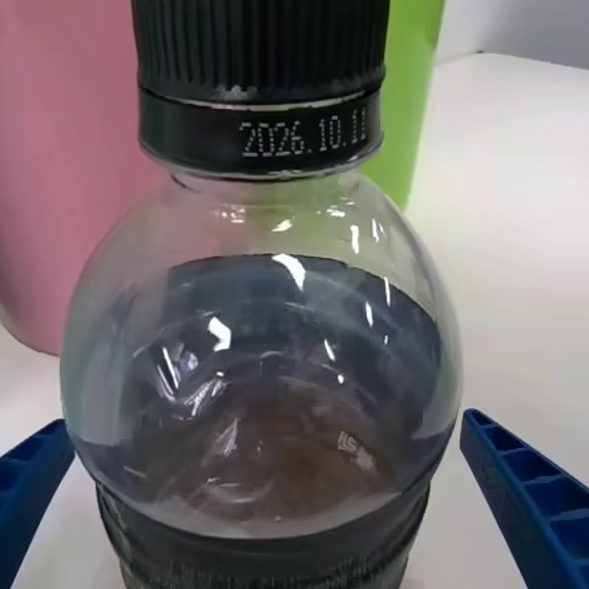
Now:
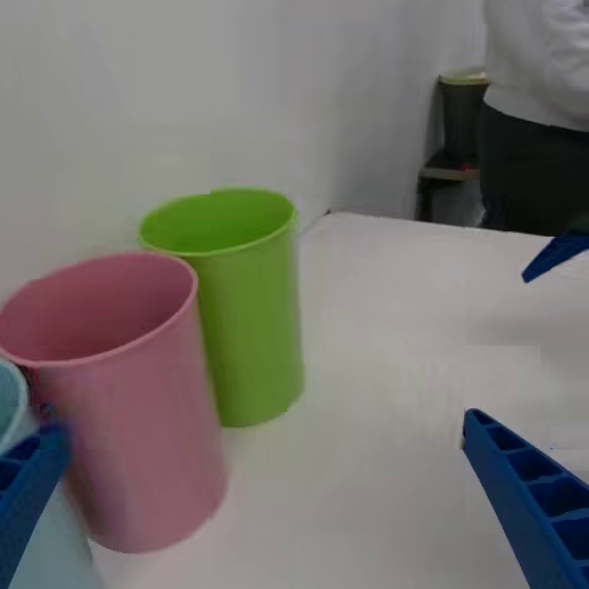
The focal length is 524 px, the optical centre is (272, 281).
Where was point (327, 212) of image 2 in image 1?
[479, 51]
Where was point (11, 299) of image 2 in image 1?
out of view
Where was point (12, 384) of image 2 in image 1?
out of view
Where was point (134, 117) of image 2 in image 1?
out of view
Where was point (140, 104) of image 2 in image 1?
out of view
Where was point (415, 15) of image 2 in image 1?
out of view
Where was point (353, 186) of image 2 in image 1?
[523, 33]
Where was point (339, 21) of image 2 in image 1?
out of view
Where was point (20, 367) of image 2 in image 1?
out of view
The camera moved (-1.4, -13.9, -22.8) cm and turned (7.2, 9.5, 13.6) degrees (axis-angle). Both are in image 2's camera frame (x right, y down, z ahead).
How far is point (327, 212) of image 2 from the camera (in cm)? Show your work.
Match in image 1: (479, 51)
Lens distortion: small
With the camera's turn undone = (479, 51) rotated by (-7.2, -9.5, -13.6) degrees = (331, 105)
Parallax in y = 105 - 212 = -107 px
Pixels from centre = 105 - 281 = -176 px
Depth = (focal length * move down - pixels from centre * move ahead) / parallax = (524 * (-13.9) - (-176) * (-22.8)) / (-107) = (-7283.6 - 4012.8) / (-107) = -11296.4 / (-107) = 105.6 cm
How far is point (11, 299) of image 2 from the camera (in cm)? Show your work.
Match in image 1: out of view, so can't triangulate
Estimated depth: about 42.8 cm
